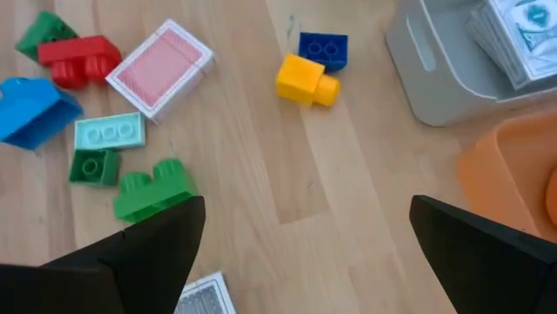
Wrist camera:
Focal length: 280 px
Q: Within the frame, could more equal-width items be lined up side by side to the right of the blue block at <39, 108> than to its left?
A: yes
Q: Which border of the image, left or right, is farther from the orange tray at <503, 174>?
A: left
